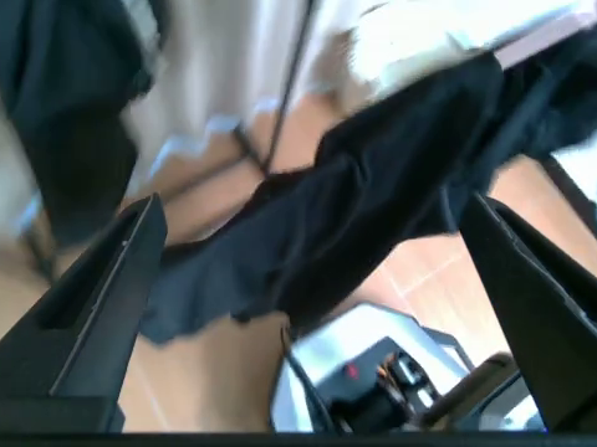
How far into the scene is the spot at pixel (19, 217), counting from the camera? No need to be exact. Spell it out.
One hundred twenty centimetres
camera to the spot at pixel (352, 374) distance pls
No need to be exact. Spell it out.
One hundred three centimetres
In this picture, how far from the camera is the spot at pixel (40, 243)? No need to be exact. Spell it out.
One hundred twenty-four centimetres
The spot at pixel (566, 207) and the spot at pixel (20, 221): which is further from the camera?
The spot at pixel (566, 207)
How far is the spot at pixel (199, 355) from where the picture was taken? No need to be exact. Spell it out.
One hundred eighteen centimetres
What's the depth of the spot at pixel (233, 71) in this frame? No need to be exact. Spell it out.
One hundred nineteen centimetres
